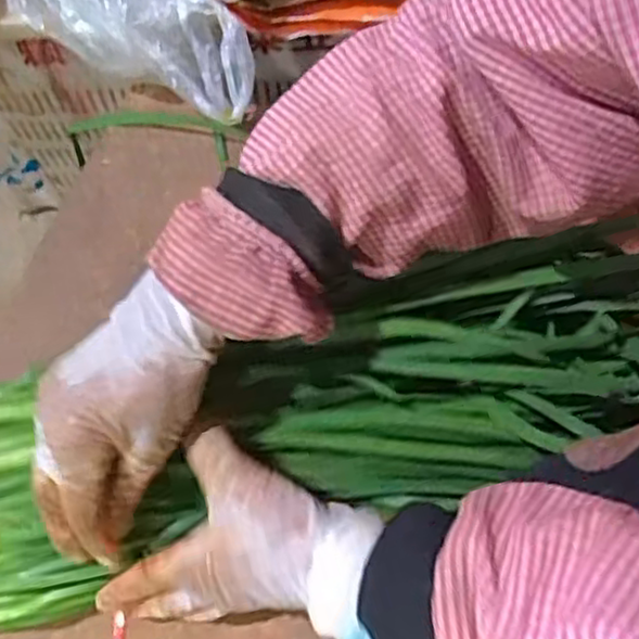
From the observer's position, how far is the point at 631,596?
0.27 metres

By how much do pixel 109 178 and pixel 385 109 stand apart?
0.30m

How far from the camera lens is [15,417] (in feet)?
1.27

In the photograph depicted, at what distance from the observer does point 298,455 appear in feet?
1.35

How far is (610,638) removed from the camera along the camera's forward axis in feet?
0.84

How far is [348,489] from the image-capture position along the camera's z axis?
411 mm

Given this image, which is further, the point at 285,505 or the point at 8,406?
the point at 8,406

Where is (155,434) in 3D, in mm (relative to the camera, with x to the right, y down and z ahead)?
(-76, 53, 349)

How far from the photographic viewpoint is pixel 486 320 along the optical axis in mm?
452

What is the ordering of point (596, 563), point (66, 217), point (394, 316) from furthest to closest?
point (66, 217)
point (394, 316)
point (596, 563)

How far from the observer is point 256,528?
0.33 meters

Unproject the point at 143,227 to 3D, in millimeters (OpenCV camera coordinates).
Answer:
(-130, -68, 543)

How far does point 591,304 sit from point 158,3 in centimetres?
37.6

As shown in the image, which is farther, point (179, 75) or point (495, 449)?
point (179, 75)

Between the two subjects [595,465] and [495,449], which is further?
[495,449]

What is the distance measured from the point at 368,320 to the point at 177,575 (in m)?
0.17

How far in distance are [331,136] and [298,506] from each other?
165mm

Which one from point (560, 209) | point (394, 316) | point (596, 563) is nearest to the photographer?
point (596, 563)

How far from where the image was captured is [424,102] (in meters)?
0.33

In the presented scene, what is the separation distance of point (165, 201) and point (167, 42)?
0.13 m

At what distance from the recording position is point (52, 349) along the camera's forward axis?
20.48 inches

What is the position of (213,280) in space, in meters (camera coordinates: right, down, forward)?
(-0.048, -0.018, 0.335)

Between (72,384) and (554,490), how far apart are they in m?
0.21
